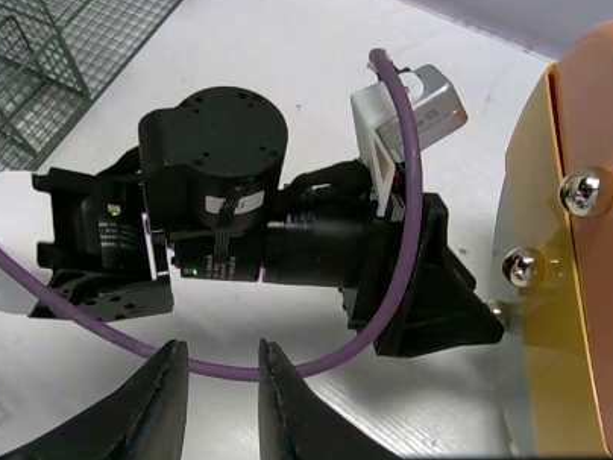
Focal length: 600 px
(1) distance from camera to the surface at (17, 2) in mm? Roughly is fine. Reply in plain English.
Solution: From the viewpoint of this photo, the surface at (17, 2) is 681 mm away.
(2) If you stretched a string from the surface at (290, 239) straight to the surface at (6, 322), how long would it be in mm? Roughly is fine. Reply in plain English.
Solution: Straight-line distance, the surface at (290, 239) to the surface at (6, 322): 303 mm.
(3) Hey, which is nearer the camera, the surface at (144, 26) or the surface at (436, 372)? Reply in plain English.
Solution: Comparing the surface at (144, 26) with the surface at (436, 372), the nearer to the camera is the surface at (436, 372).
(4) The surface at (269, 387) and the surface at (290, 239): which of them is farther from the lens? Reply in plain English.
Solution: Between the surface at (269, 387) and the surface at (290, 239), the greater distance from the camera belongs to the surface at (290, 239).
(5) Measure how far the surface at (436, 372) and the surface at (524, 73) are from each other. Measure in mm. Roughly is fine. Reply in plain English.
Solution: The surface at (524, 73) lies at a distance from the surface at (436, 372) of about 303 mm.
(6) Need the farther of the surface at (6, 322) and the surface at (524, 73) from the camera. Reply in plain English.
Solution: Given the surface at (6, 322) and the surface at (524, 73), the farther one from the lens is the surface at (524, 73).
